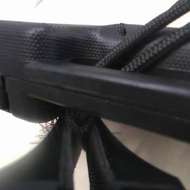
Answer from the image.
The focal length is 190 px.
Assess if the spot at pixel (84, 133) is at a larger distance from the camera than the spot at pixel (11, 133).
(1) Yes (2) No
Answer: (2)
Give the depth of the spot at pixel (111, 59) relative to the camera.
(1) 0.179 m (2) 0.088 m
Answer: (2)
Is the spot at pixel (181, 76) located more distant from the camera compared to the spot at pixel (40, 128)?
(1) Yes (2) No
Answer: (2)
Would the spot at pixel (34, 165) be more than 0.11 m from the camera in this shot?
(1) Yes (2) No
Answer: (2)
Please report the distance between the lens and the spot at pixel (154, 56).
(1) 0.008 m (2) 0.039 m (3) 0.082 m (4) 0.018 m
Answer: (3)
